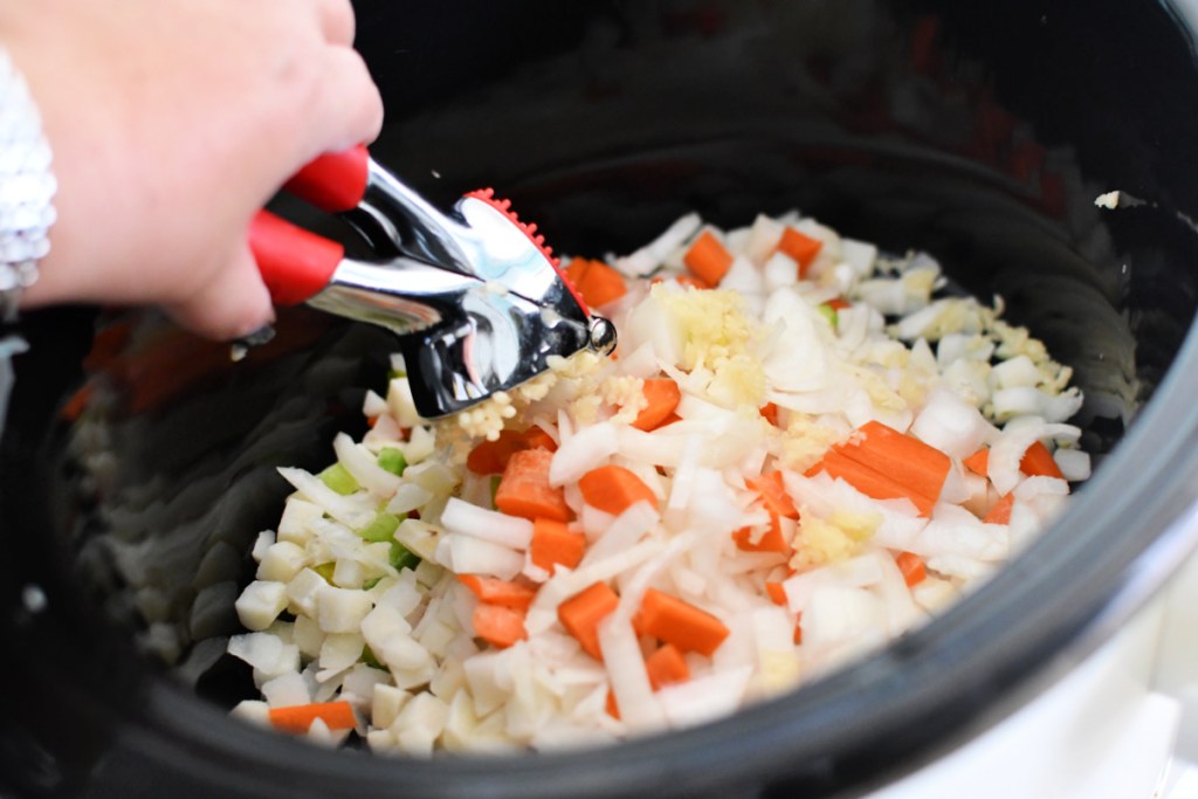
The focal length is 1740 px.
<question>Would the garlic press go between two walls 9.6 cm apart?</question>
<answer>Yes</answer>
<question>What's the depth of the red handle at [291, 257] in this frame? Give it in cm.</question>
<answer>36.2 cm</answer>
<question>What width must the gripper clear to close on the red handle at [291, 257]? Give it in cm.</question>
<answer>2.0 cm</answer>
<question>please estimate depth for the diced carrot at [868, 481]
Give it in cm.</question>
<answer>43.1 cm</answer>
<question>Report the depth value at the garlic press. Give it in cm.</question>
<answer>39.6 cm</answer>
